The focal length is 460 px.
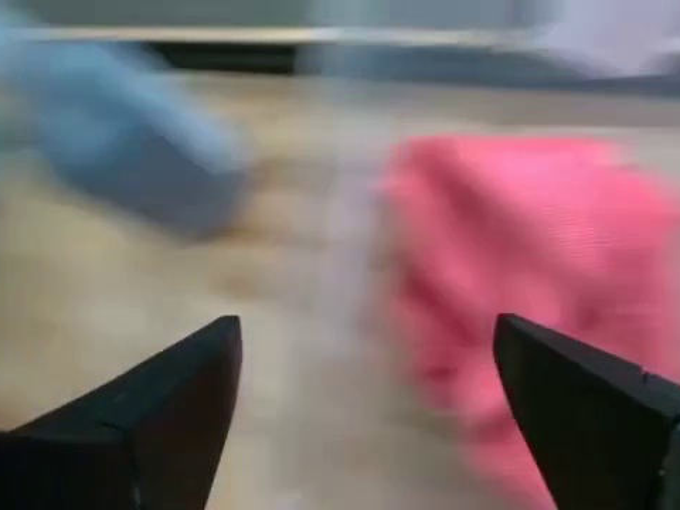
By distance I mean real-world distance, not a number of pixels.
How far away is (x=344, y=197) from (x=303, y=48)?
13.6cm

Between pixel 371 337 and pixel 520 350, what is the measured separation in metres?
0.22

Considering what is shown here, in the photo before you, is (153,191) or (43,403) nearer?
(153,191)

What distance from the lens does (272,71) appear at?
383 millimetres

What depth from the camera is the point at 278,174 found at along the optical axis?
360 mm

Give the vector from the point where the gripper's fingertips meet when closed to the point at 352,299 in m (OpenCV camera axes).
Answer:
(0.000, 0.012, 0.213)

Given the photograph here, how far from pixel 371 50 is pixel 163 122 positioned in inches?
7.04

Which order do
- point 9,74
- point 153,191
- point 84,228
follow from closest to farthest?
point 9,74, point 153,191, point 84,228

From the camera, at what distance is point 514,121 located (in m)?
0.32

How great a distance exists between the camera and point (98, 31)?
0.44 metres

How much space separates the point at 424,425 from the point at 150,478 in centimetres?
25.4

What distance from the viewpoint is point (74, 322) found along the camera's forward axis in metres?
0.38

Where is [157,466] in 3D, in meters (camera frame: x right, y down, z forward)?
(-0.026, 0.030, 0.065)

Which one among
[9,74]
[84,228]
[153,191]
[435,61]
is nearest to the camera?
[9,74]

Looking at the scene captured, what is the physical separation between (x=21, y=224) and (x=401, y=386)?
0.38 meters

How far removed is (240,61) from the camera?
1.283ft

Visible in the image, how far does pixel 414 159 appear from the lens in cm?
24.5

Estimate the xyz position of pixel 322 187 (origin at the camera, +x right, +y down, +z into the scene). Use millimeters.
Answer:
(-13, -50, 347)

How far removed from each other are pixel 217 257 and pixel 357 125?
0.15 m

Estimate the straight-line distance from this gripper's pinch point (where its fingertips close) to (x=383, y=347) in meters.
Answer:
0.21

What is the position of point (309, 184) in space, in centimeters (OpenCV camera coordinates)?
(-2.3, -5.3, 35.0)

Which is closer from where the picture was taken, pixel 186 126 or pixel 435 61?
pixel 186 126

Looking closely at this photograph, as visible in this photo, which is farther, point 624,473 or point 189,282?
point 189,282

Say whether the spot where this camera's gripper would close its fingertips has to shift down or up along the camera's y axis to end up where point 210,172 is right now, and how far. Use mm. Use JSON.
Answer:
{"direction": "up", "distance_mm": 75}

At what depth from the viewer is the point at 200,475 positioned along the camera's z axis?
8.2 cm

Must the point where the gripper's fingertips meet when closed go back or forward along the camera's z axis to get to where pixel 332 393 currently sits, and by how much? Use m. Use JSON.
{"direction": "forward", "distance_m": 0.203}

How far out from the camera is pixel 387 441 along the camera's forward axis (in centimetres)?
29.6
